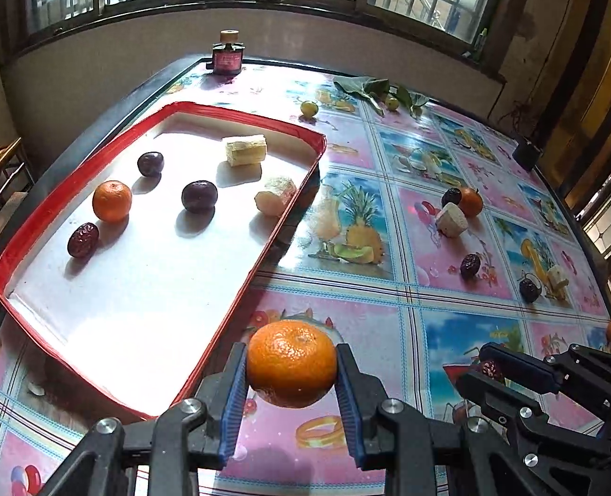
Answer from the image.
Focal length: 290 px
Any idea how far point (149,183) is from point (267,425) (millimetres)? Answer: 227mm.
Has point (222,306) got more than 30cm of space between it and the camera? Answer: Nope.
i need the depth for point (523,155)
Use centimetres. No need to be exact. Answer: 47cm.
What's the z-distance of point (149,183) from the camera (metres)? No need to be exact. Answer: 0.24m.
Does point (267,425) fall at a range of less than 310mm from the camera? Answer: Yep.
